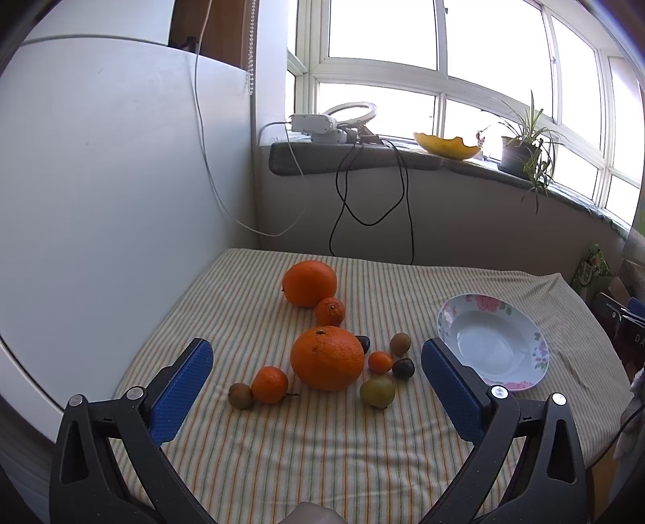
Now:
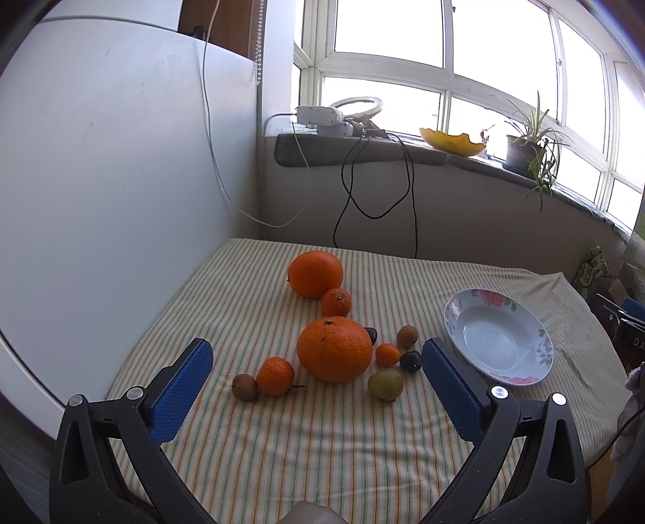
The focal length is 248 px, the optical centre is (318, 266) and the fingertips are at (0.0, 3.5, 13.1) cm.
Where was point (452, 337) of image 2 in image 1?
[445, 344]
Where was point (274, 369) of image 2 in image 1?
[269, 378]
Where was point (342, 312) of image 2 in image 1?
[336, 321]
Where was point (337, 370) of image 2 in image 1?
[329, 379]
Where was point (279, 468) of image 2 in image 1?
[274, 473]
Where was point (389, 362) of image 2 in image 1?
[382, 369]
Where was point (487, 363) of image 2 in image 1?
[482, 369]
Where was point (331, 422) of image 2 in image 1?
[324, 429]
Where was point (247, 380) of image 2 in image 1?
[243, 389]
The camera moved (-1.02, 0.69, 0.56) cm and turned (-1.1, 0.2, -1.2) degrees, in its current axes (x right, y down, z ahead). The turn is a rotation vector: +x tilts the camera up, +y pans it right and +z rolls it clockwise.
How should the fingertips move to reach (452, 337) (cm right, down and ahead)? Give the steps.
In image 1: (445, 344)
Lens distortion: too large to triangulate
Depth: about 24.6 cm
Right of the camera: about 15.3 cm
Down from the camera: about 8.1 cm
From the fingertips = (right, down, depth) - fingertips = (15.3, 8.1, 24.6) - (0.0, 3.5, 13.1) = (15.3, 4.6, 11.5) cm
Between the fingers? no
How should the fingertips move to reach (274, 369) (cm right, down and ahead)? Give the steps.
In image 1: (269, 378)
Lens distortion: small
Corrected for the turn = (269, 378) rotated by (1.1, -0.2, 1.2) degrees = (266, 371)
Parallax in x = 266 - 274 = -8 px, too small to triangulate
Depth: about 22.0 cm
Right of the camera: about -4.1 cm
Down from the camera: about 9.8 cm
From the fingertips = (right, down, depth) - fingertips = (-4.1, 9.8, 22.0) - (0.0, 3.5, 13.1) = (-4.1, 6.3, 8.9) cm
Between the fingers? no
